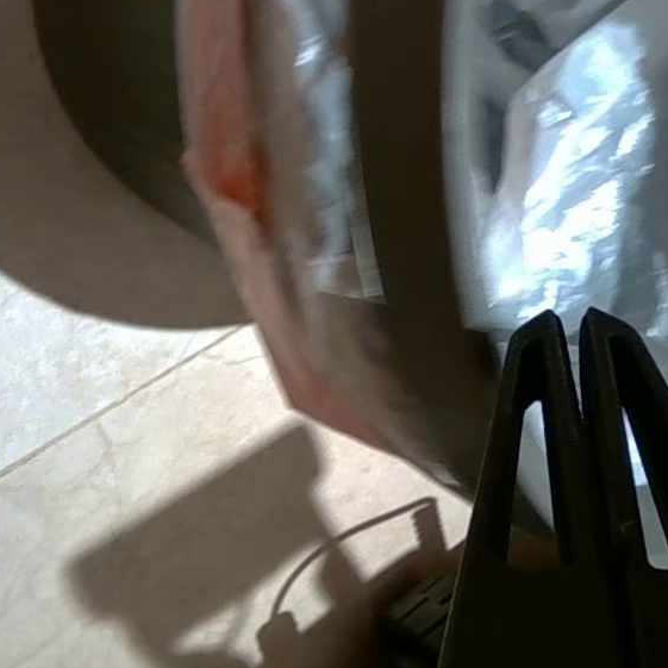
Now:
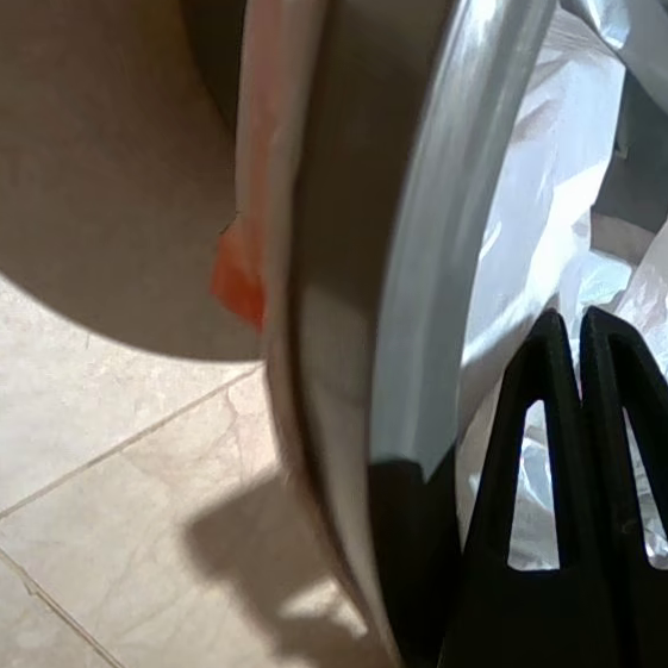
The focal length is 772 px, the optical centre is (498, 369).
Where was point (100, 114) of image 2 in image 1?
out of view
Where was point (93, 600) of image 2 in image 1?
out of view
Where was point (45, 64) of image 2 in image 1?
out of view
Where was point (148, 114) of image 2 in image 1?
[4, 158]
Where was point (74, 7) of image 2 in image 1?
out of view
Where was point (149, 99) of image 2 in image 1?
[4, 143]
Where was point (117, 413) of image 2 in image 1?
out of view
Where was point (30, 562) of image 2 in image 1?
out of view
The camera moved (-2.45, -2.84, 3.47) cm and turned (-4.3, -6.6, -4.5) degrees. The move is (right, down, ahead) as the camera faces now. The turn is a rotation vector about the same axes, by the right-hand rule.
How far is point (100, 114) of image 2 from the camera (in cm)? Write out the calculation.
In image 1: out of view, so can't triangulate
Depth ≈ 29.3 cm
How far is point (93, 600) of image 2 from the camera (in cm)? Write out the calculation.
In image 1: out of view, so can't triangulate
Depth ≈ 37.8 cm
